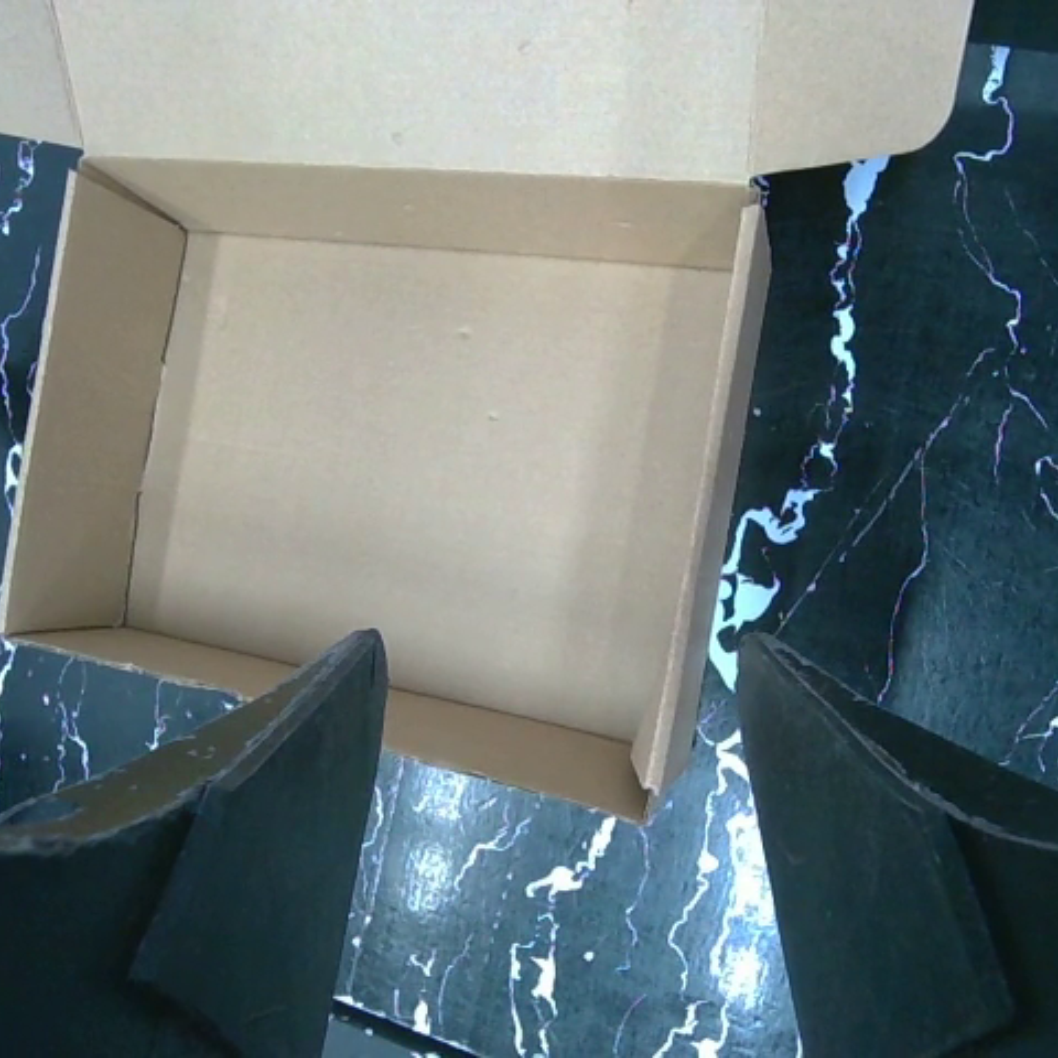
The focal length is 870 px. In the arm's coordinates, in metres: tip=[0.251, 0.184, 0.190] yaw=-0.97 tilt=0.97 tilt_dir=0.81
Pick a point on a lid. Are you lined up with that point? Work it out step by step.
Lid: pixel (644, 89)
Where the gripper would land, going straight down: (671, 626)
Gap right in the image ≈ -0.003 m
Gap up in the image ≈ 0.160 m
Image right, in the arm's axes = (cos(yaw), sin(yaw)) = (cos(-0.97), sin(-0.97)) = (0.565, -0.825)
Image up, in the arm's axes = (-sin(yaw), cos(yaw)) = (0.825, 0.565)
Move = gap right × image right + gap up × image up = -0.003 × (0.565, -0.825) + 0.160 × (0.825, 0.565) = (0.130, 0.093) m
Goal = tip + move = (0.251, 0.184) + (0.130, 0.093) = (0.381, 0.277) m
Length of the move = √(0.130² + 0.093²) = 0.160 m
Lined up (within 0.02 m)? 0.160 ≥ 0.02, so no
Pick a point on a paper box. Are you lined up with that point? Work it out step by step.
Paper box: pixel (411, 281)
Where the gripper would land, going straight down: (671, 626)
Gap right in the image ≈ -0.113 m
Gap up in the image ≈ 0.137 m
Image right, in the arm's axes = (cos(yaw), sin(yaw)) = (cos(-0.97), sin(-0.97)) = (0.565, -0.825)
Image up, in the arm's axes = (-sin(yaw), cos(yaw)) = (0.825, 0.565)
Move = gap right × image right + gap up × image up = -0.113 × (0.565, -0.825) + 0.137 × (0.825, 0.565) = (0.049, 0.171) m
Goal = tip + move = (0.251, 0.184) + (0.049, 0.171) = (0.300, 0.355) m
Length of the move = √(0.049² + 0.171²) = 0.178 m
Lined up (within 0.02 m)? 0.178 ≥ 0.02, so no
